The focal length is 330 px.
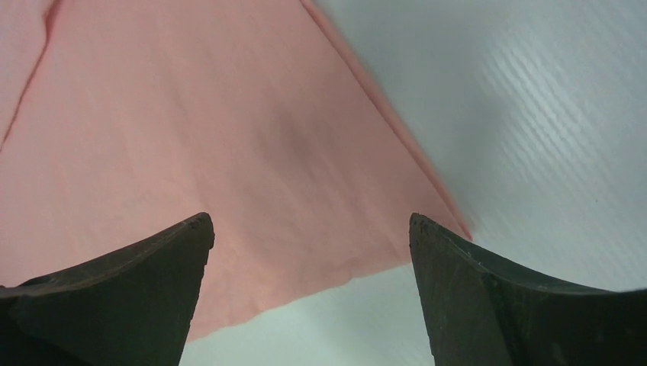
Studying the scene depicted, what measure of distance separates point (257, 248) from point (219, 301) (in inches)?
2.53

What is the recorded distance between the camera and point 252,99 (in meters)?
0.17

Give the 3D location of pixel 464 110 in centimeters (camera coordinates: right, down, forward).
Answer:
(6.2, -3.1, 14.1)

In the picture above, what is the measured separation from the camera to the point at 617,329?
0.05 meters

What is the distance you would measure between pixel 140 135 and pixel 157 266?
5.57 inches

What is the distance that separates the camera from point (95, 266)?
0.278 ft

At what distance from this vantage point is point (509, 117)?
0.446 feet

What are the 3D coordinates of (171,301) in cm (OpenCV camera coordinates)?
(-4.9, 4.0, 10.8)

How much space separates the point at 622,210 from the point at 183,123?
22.0cm

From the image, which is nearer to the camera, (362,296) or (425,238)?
(425,238)

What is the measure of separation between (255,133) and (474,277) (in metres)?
0.13

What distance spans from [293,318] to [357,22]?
182 mm

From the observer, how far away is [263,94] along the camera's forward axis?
17.1 cm

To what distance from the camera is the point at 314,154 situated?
17.2 cm

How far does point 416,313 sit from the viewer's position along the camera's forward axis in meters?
0.18

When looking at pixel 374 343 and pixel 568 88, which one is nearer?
pixel 568 88

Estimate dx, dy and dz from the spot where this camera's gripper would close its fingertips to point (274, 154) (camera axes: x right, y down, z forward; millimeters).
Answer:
(-19, -33, 31)

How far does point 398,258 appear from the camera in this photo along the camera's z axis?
0.578 feet

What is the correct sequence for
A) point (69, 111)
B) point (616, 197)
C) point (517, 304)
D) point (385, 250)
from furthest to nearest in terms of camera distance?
point (69, 111) → point (385, 250) → point (616, 197) → point (517, 304)

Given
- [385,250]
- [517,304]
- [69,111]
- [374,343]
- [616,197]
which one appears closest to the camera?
[517,304]

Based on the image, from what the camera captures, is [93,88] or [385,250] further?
[93,88]

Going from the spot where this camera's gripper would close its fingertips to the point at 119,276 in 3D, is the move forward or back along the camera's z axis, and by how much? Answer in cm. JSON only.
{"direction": "back", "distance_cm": 6.8}

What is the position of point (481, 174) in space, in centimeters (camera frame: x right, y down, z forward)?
(7.3, -0.3, 14.7)

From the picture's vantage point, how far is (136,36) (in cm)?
18.6

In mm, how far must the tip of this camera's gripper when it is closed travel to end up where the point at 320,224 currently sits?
38

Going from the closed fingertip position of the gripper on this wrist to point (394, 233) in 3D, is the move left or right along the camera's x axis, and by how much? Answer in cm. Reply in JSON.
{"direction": "right", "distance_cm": 4.5}

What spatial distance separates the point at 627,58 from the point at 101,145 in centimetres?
28.6
